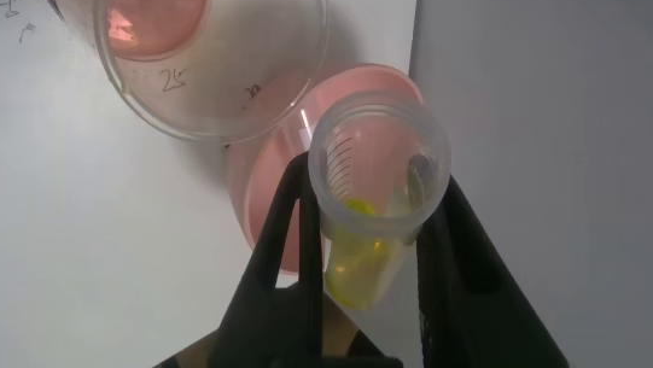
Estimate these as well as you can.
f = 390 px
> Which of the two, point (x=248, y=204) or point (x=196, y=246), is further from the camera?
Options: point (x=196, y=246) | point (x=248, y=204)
point (x=196, y=246)
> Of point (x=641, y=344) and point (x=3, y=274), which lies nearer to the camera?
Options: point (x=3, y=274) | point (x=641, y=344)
point (x=3, y=274)
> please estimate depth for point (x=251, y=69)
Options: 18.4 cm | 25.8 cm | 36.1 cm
25.8 cm
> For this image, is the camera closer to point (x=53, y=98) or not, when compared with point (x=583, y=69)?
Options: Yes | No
Yes
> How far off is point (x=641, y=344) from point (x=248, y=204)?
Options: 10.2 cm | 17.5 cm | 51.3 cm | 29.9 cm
29.9 cm
